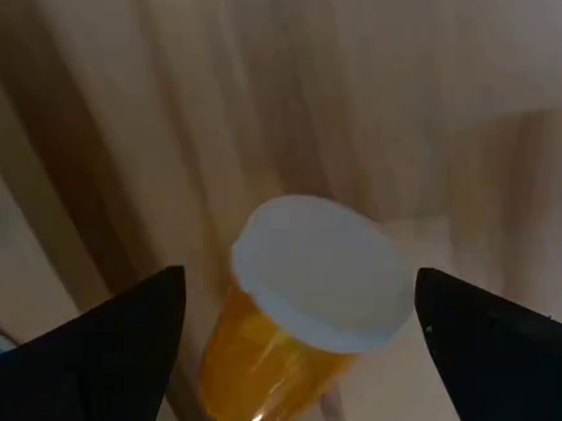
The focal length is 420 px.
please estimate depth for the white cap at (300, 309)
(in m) 0.093 m from the camera.
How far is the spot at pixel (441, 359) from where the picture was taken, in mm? Somewhere near 96 mm.
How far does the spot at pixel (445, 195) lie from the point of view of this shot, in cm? 11.3 cm, roughly.
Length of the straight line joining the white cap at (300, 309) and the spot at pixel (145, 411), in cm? 3.7 cm or so.
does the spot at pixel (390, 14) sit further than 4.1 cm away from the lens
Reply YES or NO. YES
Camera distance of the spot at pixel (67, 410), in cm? 5.3 cm from the camera.
